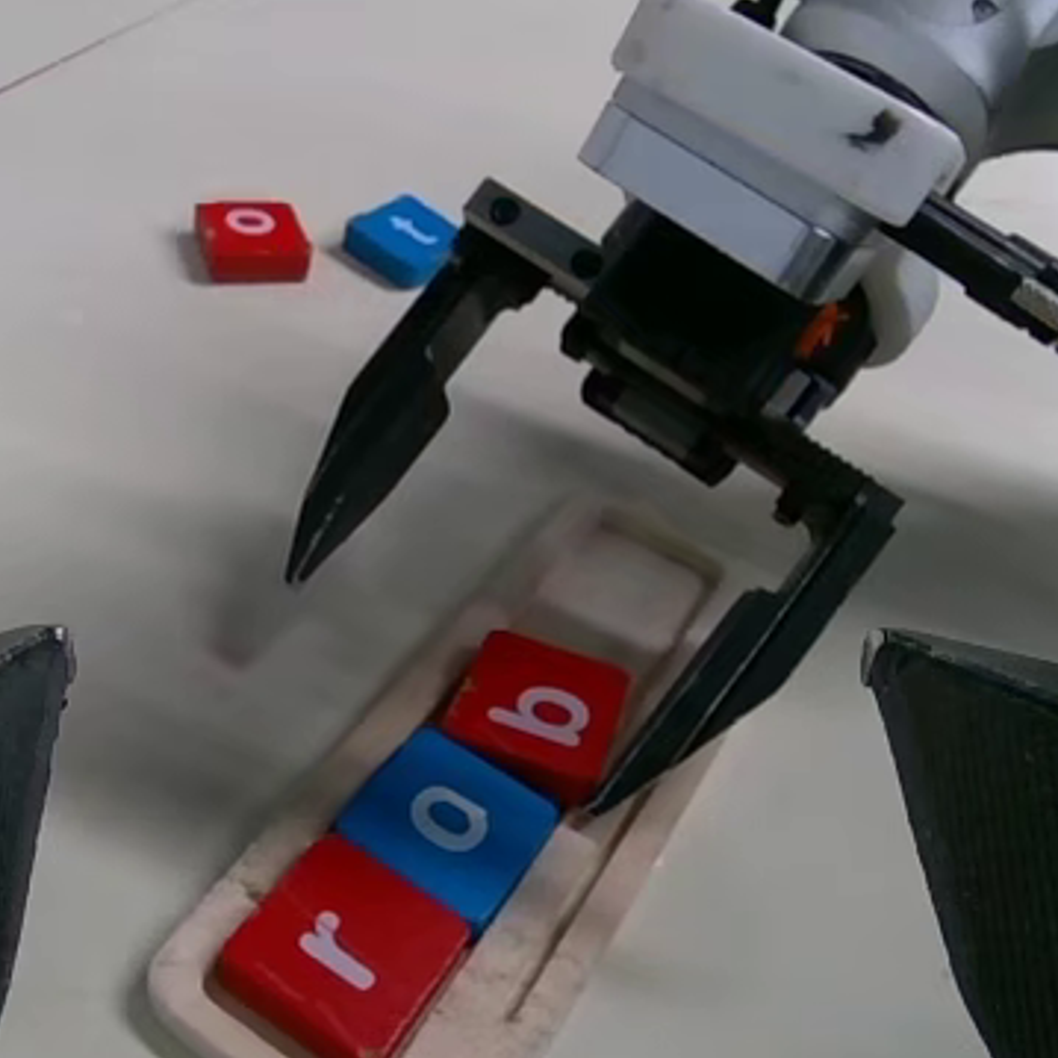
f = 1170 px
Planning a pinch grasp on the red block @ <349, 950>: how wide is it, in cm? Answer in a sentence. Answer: To fit around the red block @ <349, 950>, the fingers should spread 3.3 centimetres.
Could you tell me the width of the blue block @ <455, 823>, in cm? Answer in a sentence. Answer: A grasp on the blue block @ <455, 823> requires a jaw opening of about 3.4 centimetres.
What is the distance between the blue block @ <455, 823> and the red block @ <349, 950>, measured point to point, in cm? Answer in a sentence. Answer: Going straight from the blue block @ <455, 823> to the red block @ <349, 950> covers 3.5 centimetres.
